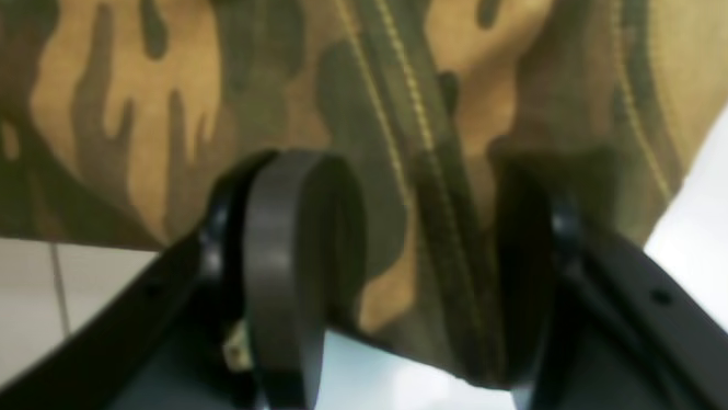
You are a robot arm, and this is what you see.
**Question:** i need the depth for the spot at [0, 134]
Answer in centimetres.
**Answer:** 14.5 centimetres

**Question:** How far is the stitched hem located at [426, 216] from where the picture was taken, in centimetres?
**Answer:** 11.5 centimetres

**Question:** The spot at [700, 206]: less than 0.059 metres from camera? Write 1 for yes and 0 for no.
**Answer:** 0

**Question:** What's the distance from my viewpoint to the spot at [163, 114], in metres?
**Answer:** 0.137 metres

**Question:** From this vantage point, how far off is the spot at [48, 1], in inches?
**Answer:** 5.4 inches

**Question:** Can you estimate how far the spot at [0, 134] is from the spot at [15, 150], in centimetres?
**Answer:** 0.5 centimetres

